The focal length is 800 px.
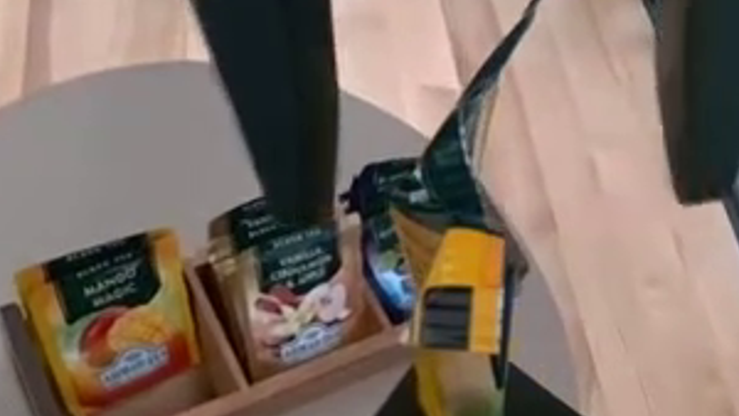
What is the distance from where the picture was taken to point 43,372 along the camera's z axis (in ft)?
1.045

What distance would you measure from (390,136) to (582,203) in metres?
0.139

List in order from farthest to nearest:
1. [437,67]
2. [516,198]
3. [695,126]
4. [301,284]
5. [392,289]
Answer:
[437,67] → [516,198] → [392,289] → [301,284] → [695,126]

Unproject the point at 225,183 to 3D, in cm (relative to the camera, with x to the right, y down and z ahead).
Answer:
(-8.2, -1.3, 46.0)

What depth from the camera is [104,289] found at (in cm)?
33.6

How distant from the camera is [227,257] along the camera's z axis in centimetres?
36.0

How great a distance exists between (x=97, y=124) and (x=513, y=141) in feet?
0.878

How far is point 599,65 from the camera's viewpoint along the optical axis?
0.621 meters

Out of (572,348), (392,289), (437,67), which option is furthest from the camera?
(437,67)

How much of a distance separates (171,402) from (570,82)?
37.9cm

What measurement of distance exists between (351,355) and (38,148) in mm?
208

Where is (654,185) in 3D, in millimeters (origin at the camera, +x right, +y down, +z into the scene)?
(204, -16, 568)

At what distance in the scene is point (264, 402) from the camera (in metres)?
0.358

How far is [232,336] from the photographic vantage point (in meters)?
0.369

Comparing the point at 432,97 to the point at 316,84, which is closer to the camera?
the point at 316,84

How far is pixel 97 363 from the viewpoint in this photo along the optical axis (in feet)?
1.138

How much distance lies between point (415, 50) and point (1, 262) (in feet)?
1.000

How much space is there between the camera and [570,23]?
2.089 ft

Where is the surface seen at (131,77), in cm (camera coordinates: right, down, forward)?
(-14.0, -7.7, 48.2)

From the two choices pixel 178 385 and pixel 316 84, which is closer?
pixel 316 84

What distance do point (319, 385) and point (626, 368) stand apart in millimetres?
203

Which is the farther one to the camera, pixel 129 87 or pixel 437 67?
pixel 437 67

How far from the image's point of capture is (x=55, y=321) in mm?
329
